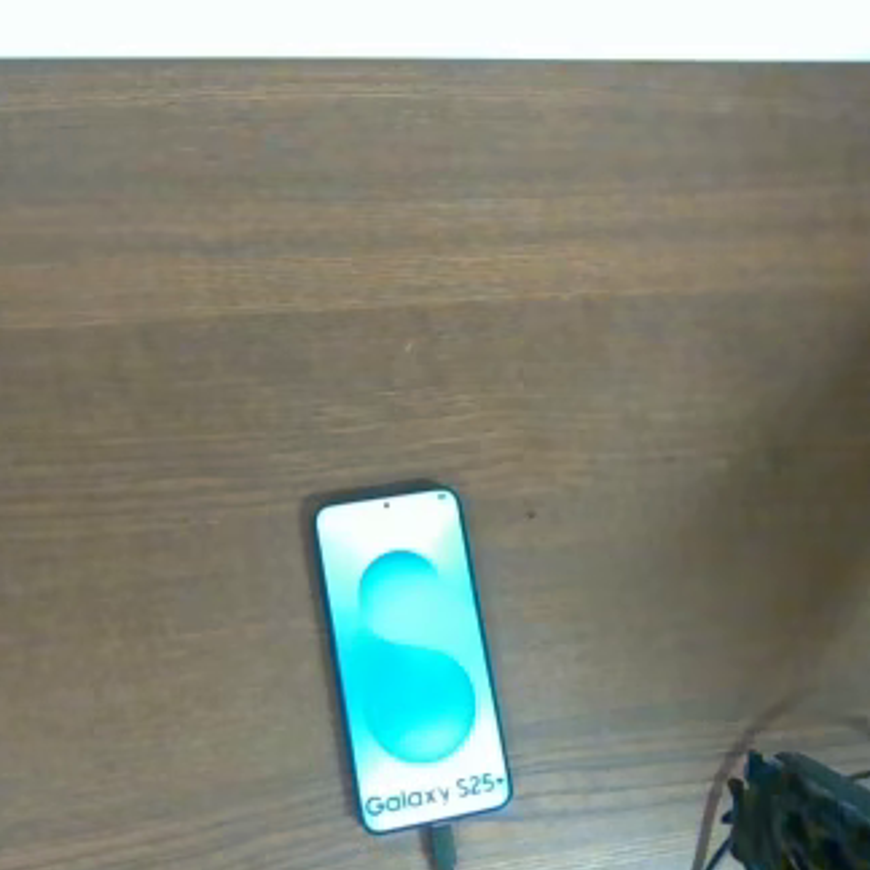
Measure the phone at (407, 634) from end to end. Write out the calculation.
Actual size ≈ 15.8 cm
Edges: (383, 494), (439, 820)
Size in pixels = sqrt((439 - 383)^2 + (820 - 494)^2) = 331 px
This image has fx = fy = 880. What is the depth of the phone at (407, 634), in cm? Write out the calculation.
Depth = focal length * actual size / size in pixels = 880 * 15.8 / 331 = 42.0 cm
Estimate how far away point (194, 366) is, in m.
0.442
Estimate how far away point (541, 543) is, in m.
0.455
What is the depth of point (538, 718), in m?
0.438
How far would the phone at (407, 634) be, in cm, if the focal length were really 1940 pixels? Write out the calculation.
Depth = focal length * actual size / size in pixels = 1940 * 15.8 / 331 = 92.6 cm
